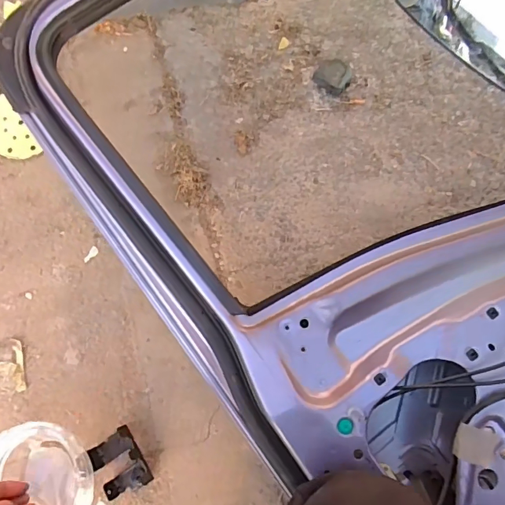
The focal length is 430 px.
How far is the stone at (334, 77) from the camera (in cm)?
86.8
